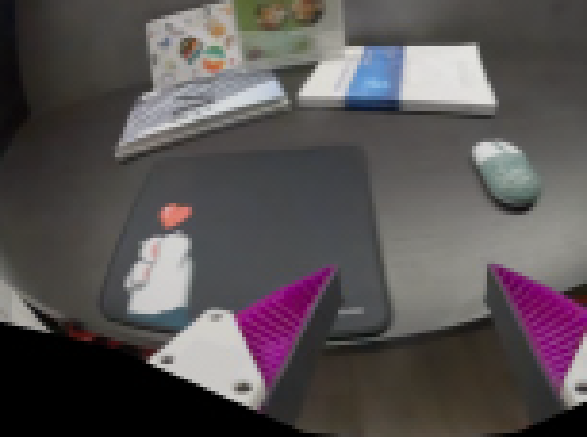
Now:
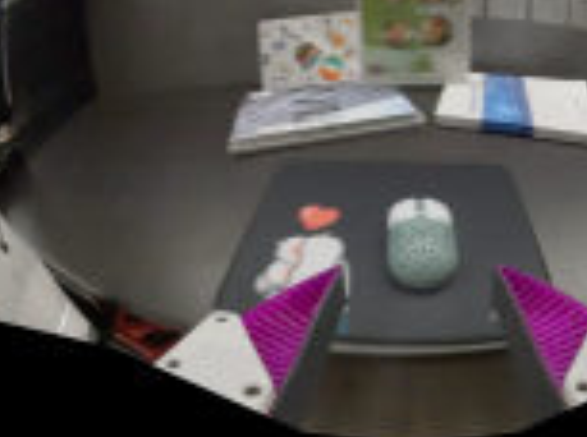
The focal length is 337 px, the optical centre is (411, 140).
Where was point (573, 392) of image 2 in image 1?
on the gripper
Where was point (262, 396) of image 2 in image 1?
on the gripper
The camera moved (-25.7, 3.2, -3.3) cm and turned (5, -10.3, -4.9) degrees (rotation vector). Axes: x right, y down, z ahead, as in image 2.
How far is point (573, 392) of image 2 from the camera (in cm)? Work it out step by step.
Match in image 1: it moves with the camera, so can't triangulate
Estimated depth: about 5.6 cm
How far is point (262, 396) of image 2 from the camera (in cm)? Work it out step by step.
Match in image 1: it moves with the camera, so can't triangulate
Estimated depth: about 5.7 cm
